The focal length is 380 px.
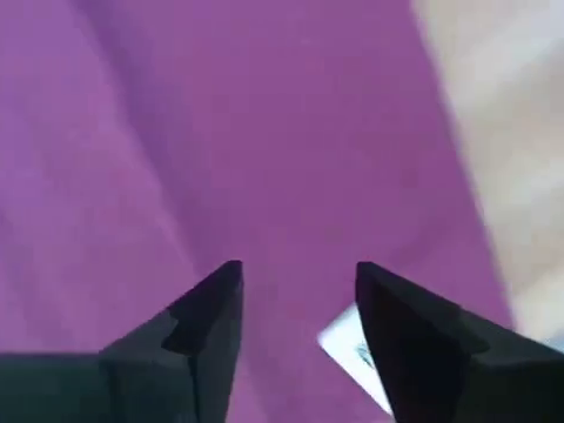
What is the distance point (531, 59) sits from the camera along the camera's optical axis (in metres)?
0.15

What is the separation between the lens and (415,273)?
162mm

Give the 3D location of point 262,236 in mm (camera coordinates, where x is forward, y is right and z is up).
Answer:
(157, -8, -10)

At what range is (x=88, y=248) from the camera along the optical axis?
156mm

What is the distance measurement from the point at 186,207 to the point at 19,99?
76 mm

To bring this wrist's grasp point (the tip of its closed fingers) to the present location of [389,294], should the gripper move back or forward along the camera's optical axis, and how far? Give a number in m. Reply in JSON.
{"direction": "back", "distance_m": 0.025}

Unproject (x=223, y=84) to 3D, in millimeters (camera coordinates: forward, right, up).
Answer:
(144, -22, 48)

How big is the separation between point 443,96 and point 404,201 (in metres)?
0.04

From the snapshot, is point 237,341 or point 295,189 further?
point 295,189

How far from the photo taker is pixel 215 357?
0.230 feet

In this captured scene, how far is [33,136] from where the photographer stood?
146mm

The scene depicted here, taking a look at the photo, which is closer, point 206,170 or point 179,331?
point 179,331

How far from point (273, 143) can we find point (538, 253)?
12.1cm

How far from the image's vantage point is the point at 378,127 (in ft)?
0.48

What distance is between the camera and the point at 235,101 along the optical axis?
0.477ft

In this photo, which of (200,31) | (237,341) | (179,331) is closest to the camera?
(179,331)

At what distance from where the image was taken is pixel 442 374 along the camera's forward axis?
65 millimetres

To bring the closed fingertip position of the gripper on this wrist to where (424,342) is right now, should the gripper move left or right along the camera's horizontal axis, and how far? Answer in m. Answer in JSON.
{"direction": "right", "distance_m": 0.020}

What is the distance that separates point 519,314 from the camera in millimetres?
168

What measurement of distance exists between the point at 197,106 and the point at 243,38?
30 millimetres

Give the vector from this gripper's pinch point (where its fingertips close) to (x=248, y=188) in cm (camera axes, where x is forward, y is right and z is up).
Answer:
(4.3, -2.0, 2.9)

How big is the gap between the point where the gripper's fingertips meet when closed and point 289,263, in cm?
5.0

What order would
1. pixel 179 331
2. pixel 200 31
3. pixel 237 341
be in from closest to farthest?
pixel 179 331, pixel 237 341, pixel 200 31

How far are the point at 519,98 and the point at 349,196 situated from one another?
76 mm

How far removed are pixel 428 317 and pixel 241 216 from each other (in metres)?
0.10

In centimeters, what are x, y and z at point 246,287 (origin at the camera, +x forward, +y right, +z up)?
(16.2, -1.5, -3.2)

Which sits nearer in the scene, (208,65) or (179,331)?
(179,331)
